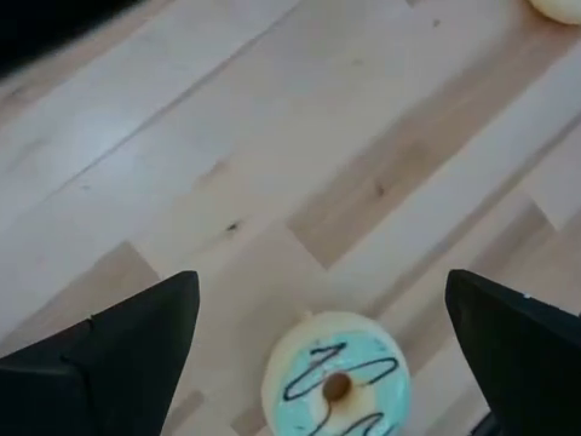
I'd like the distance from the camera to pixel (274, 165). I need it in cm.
around 23.4 cm
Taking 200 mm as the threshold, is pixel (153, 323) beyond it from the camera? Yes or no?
no
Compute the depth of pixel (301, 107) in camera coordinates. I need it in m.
around 0.237 m
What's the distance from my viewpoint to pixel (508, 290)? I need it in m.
around 0.090 m
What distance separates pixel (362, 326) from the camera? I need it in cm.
around 21.4 cm
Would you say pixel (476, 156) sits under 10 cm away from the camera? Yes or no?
no
